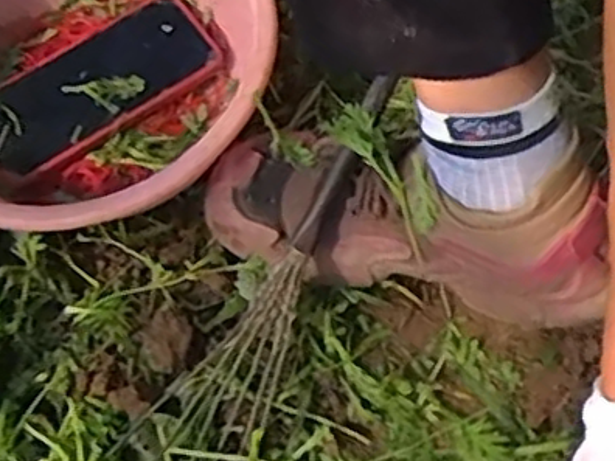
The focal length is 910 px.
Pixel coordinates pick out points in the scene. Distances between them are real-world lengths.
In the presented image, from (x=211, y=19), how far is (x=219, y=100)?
0.216 ft

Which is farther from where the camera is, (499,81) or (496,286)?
(496,286)

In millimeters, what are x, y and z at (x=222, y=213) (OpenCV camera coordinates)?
(-51, -10, 551)

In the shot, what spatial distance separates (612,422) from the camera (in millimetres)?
363

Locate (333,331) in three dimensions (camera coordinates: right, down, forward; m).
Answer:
(0.015, 0.059, 0.538)

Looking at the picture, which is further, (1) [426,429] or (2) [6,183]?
(2) [6,183]

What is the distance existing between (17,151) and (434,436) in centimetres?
33.1

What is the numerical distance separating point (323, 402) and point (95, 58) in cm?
29.6

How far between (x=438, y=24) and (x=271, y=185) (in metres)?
0.18

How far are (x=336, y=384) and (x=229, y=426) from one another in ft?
0.21

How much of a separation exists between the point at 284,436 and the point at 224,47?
284 mm

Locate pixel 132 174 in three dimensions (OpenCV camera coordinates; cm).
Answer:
(-11.8, -3.8, 62.2)

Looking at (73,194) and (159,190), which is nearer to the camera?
(159,190)

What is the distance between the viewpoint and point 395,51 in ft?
1.41

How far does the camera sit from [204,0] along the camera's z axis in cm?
66.8

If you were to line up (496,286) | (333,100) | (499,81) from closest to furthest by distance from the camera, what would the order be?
(499,81), (496,286), (333,100)

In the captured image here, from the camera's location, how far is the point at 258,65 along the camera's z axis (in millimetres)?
555

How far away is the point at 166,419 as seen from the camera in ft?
1.70

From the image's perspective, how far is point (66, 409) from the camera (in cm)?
54.1

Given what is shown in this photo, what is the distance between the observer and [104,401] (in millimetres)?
544

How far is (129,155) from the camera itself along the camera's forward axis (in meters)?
0.63

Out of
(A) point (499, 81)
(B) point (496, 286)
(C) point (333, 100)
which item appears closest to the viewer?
(A) point (499, 81)

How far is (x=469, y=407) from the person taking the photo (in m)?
0.54
